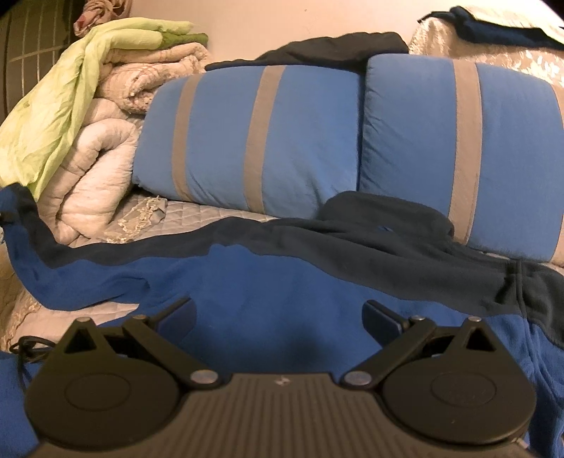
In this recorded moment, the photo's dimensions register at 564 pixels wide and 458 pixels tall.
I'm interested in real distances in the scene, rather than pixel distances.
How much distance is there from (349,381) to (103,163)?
706 millimetres

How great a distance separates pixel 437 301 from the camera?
0.799ft

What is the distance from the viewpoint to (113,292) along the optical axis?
0.32 metres

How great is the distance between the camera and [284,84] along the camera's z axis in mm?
451

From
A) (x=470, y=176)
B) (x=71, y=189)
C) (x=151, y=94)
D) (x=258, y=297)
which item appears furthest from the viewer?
(x=151, y=94)

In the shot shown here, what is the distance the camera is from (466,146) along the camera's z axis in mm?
309

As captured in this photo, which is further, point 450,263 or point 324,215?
point 324,215

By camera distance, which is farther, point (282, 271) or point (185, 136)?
point (185, 136)

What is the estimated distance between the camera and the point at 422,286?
10.10 inches

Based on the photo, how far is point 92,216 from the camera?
20.18 inches

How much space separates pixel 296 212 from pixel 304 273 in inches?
8.08

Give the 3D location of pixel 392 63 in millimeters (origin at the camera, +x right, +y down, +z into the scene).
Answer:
(191, -290, 360)

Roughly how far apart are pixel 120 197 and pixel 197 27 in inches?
31.79

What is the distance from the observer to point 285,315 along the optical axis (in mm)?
250

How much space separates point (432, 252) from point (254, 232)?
10.16 inches

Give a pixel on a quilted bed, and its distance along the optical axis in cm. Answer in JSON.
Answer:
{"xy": [197, 211], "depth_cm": 56.8}

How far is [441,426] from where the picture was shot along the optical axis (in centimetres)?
3.3

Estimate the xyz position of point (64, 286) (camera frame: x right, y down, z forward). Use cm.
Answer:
(-36.4, 9.1, 31.5)
